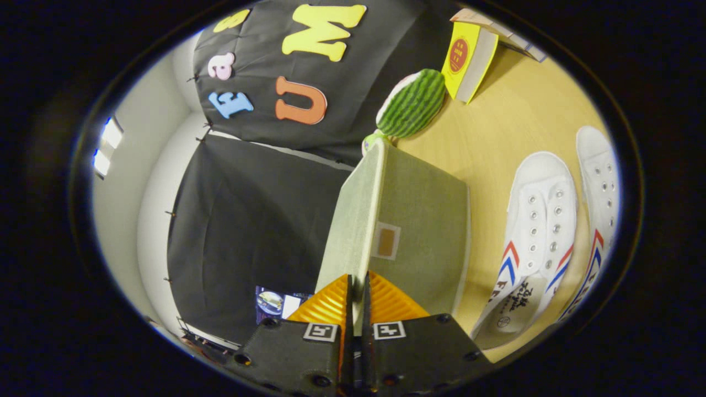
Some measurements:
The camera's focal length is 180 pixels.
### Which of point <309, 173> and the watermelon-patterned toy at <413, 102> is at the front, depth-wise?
The watermelon-patterned toy at <413, 102>.

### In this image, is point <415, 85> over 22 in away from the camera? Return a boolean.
False

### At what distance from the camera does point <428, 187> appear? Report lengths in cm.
Around 21.1 cm.

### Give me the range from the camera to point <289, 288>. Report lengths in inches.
Around 44.5 in.

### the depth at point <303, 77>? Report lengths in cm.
Around 63.8 cm.

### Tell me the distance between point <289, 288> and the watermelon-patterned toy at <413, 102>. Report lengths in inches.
Around 55.4 in.

